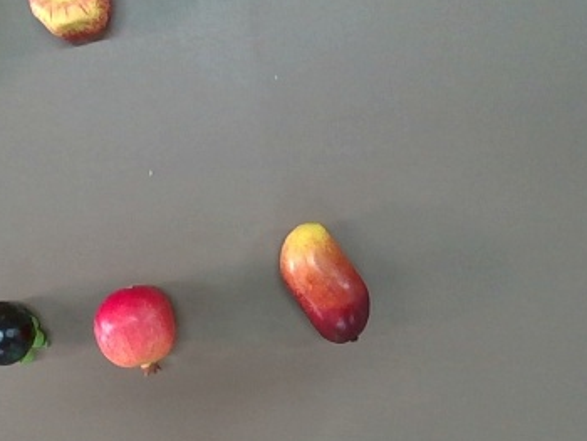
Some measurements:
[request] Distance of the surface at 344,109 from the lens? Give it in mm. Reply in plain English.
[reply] The distance from the camera to the surface at 344,109 is 627 mm.
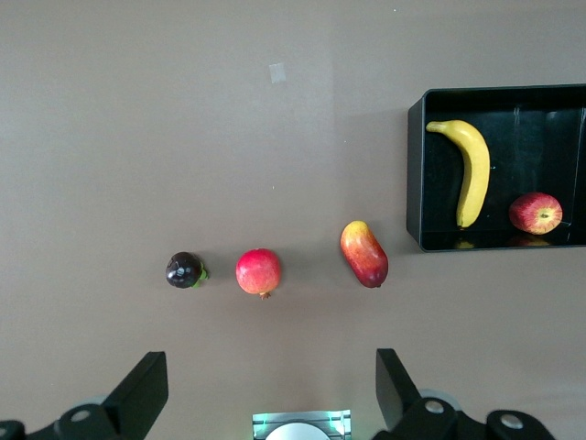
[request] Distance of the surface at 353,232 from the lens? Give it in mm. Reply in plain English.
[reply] The distance from the camera to the surface at 353,232 is 600 mm.
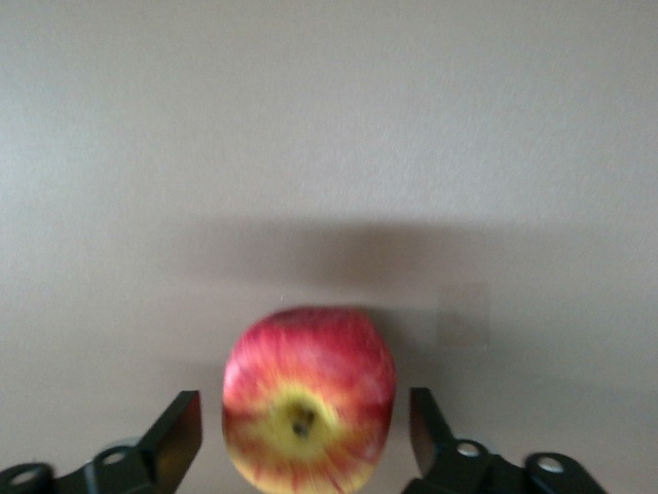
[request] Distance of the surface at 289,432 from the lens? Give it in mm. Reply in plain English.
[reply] The distance from the camera to the surface at 289,432 is 135 mm.
